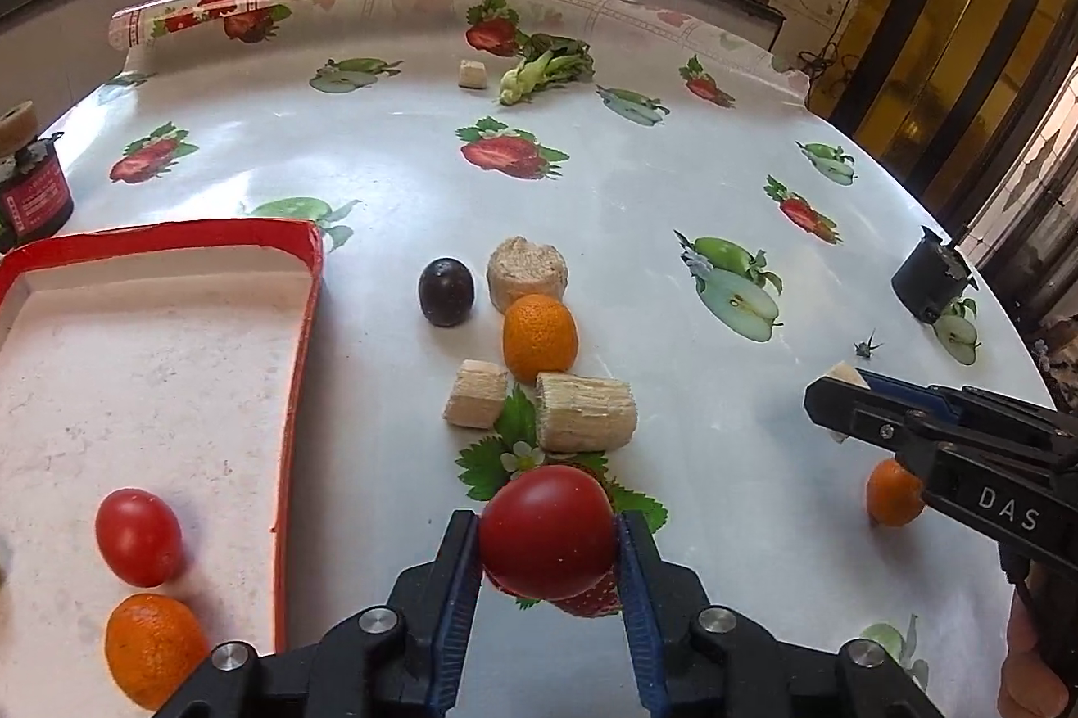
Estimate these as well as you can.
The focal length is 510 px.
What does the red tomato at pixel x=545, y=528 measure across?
31 mm

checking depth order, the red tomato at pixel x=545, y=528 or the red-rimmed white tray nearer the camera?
the red tomato

